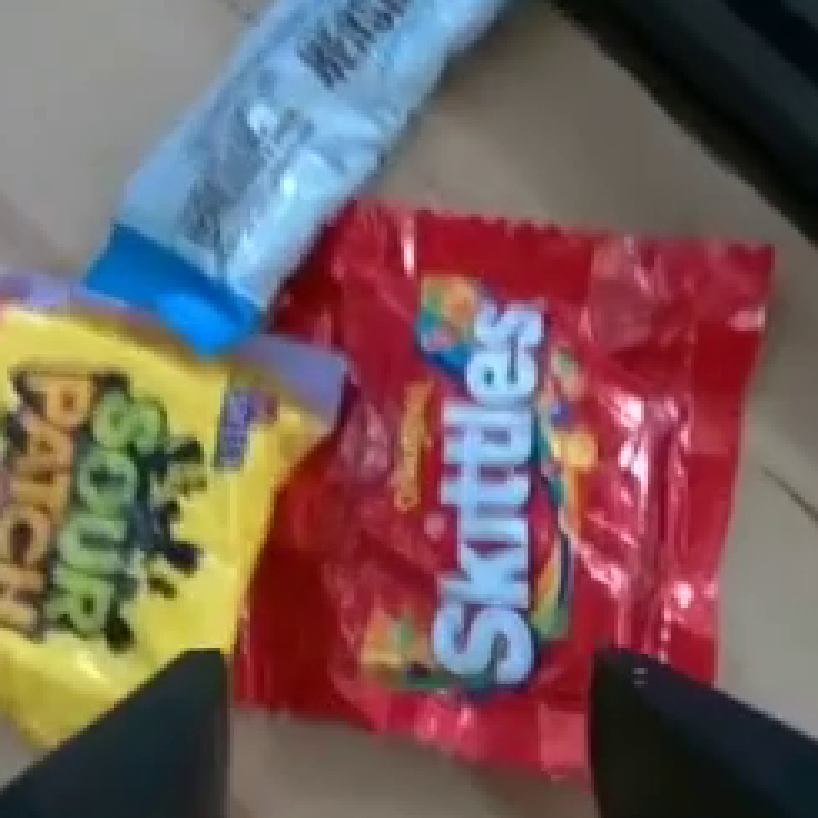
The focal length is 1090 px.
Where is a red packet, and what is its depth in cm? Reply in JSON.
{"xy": [505, 482], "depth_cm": 15.7}
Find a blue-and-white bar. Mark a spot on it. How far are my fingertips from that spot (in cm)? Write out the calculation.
Where the fingertips would meet: pixel (427, 693), depth ≈ 10.9 cm
Blue-and-white bar: pixel (318, 75), depth ≈ 16.3 cm
Forward = object depth − fingertip depth = 16.3 − 10.9 = 5.4 cm
Right of the fingertips ≈ -1.1 cm
Down from the fingertips ≈ -8.4 cm
Distance = √(forward² + right² + down²) = √(5.4² + (-1.1)² + (-8.4)²) = 10.0 cm
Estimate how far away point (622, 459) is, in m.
0.16
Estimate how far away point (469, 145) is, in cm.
17.5
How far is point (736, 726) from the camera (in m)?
0.09
